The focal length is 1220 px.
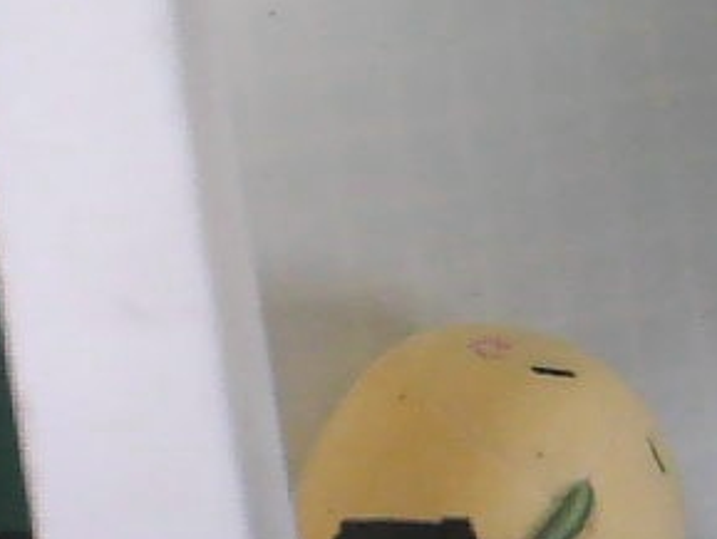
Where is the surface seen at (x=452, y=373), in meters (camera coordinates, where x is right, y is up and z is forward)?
(0.018, -0.020, 0.236)

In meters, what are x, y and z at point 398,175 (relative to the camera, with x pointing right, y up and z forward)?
(0.009, 0.023, 0.304)

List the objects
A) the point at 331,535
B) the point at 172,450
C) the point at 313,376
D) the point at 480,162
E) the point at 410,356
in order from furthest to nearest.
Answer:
the point at 480,162 > the point at 313,376 > the point at 410,356 > the point at 331,535 > the point at 172,450

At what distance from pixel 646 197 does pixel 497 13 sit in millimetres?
60

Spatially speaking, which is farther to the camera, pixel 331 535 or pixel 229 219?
pixel 331 535

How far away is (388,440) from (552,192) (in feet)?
0.365

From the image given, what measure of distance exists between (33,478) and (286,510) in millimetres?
18

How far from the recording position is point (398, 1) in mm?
305

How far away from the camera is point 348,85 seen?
300 millimetres

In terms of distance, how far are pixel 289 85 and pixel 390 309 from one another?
0.193 ft

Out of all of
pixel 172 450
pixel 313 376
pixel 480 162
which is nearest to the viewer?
pixel 172 450

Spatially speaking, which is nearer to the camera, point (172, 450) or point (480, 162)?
point (172, 450)

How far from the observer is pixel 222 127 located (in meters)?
0.086

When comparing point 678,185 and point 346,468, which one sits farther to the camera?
point 678,185

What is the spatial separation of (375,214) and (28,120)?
0.730 ft

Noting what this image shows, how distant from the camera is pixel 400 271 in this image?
300mm

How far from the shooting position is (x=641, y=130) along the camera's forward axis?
323 mm

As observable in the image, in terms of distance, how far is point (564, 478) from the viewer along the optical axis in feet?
0.714

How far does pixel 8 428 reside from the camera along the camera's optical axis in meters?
0.332

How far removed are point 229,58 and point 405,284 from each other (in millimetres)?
69

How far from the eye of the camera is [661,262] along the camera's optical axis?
321mm

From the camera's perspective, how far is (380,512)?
0.709 feet

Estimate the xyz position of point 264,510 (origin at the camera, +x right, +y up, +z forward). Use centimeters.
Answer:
(-0.6, -1.6, 8.0)
